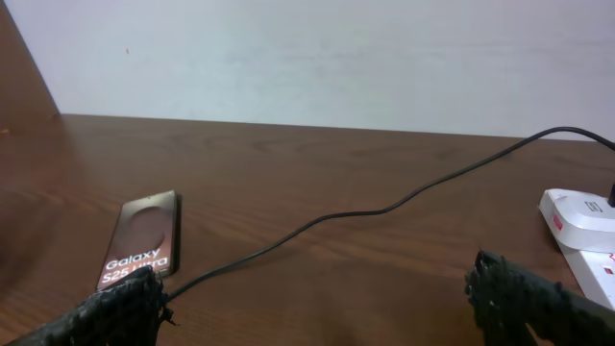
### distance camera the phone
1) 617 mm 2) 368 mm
2)

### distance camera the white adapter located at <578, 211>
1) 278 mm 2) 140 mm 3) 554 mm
1)

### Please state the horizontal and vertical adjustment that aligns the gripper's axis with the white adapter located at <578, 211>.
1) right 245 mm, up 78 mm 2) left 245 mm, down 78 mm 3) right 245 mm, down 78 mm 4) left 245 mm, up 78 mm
3)

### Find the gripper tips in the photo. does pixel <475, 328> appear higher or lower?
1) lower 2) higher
1)

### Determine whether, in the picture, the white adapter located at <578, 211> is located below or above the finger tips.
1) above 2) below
1)

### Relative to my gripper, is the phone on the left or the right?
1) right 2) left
2)

